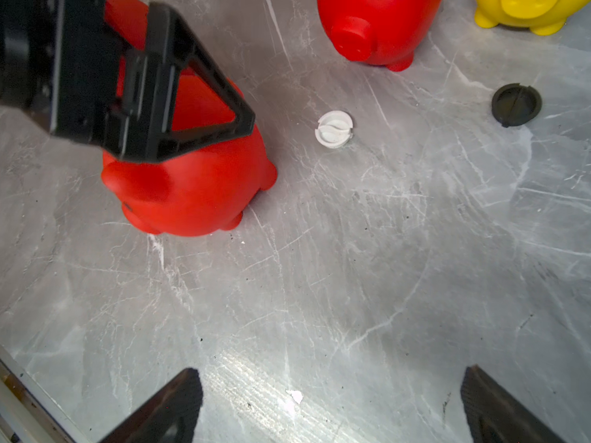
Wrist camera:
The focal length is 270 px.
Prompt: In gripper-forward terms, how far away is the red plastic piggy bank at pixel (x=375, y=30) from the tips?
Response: 18.3 centimeters.

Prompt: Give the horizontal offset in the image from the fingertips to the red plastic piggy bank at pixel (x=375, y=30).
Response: Right by 3.1 centimeters.

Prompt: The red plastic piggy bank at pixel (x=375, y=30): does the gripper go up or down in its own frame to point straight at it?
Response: Up.

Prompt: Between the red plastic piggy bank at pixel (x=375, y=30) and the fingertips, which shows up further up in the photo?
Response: The red plastic piggy bank at pixel (x=375, y=30).

